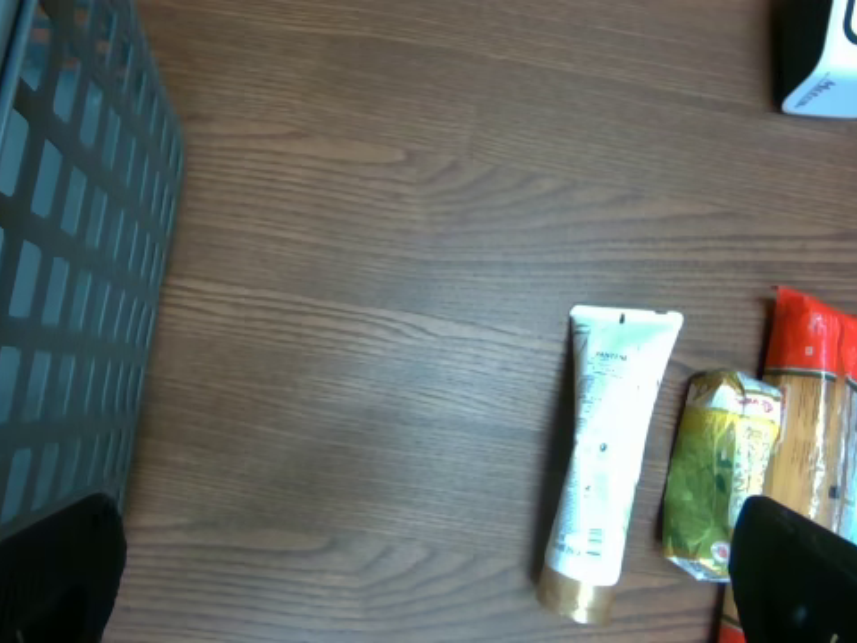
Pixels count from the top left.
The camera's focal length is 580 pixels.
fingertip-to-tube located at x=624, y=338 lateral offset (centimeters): right by 14.0
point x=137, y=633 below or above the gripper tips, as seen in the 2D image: below
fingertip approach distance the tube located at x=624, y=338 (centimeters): 28.1
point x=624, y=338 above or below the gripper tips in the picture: above
